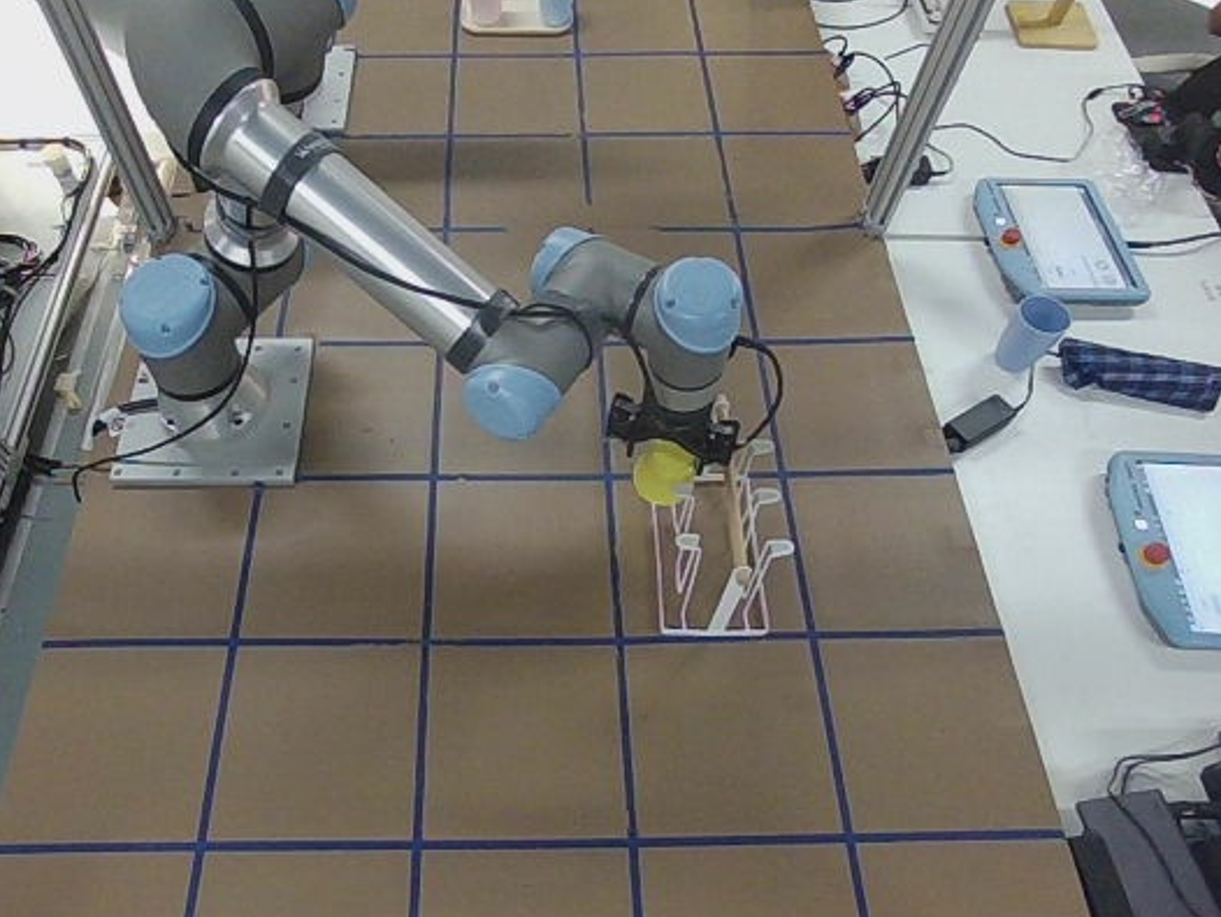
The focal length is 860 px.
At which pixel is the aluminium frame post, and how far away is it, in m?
(964, 38), 1.113 m
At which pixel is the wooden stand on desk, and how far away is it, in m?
(1059, 24), 1.794 m
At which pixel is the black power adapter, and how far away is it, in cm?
(987, 414), 129.6 cm
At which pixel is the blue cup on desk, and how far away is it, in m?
(1034, 326), 1.294 m
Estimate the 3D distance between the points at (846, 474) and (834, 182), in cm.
59.7
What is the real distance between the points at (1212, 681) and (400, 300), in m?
1.145
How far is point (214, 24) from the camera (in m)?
0.674
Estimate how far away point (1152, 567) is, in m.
1.147
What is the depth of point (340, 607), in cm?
108.8
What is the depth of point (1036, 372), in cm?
135.6
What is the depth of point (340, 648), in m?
1.059
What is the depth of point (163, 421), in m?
1.195
